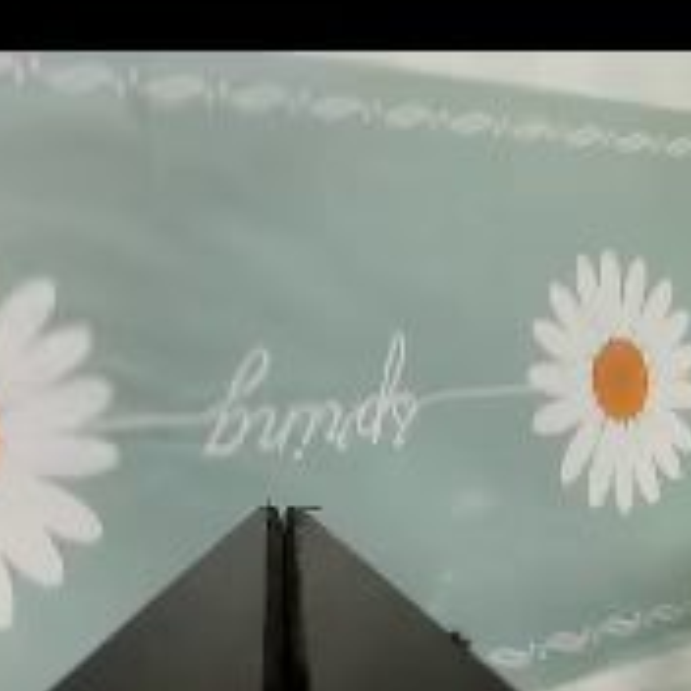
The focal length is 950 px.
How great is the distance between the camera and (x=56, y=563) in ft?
1.013

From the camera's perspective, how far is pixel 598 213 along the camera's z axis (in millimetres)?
466

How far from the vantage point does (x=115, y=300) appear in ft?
1.072

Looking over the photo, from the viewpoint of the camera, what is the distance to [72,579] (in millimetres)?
311

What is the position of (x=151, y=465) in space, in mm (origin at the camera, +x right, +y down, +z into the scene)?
(-69, 42, 330)

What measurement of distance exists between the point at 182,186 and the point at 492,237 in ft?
0.492

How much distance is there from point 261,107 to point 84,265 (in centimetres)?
9.5

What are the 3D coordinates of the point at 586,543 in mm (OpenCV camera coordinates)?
(114, 94, 447)

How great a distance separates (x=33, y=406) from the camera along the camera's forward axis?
0.308m

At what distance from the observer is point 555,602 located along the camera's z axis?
1.420 feet

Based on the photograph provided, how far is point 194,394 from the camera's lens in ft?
1.119

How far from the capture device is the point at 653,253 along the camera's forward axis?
487 mm

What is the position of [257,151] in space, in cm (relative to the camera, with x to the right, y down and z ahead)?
(-3.4, -7.4, 36.2)

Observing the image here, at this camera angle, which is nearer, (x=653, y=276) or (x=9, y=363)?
(x=9, y=363)

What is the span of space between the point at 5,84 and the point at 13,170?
28mm

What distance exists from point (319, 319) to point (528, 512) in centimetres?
13.7

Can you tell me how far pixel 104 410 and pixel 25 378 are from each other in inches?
1.14

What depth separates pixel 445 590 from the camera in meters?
0.398

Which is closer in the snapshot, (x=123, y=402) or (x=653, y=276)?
(x=123, y=402)

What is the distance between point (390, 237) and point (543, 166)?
9.7 centimetres
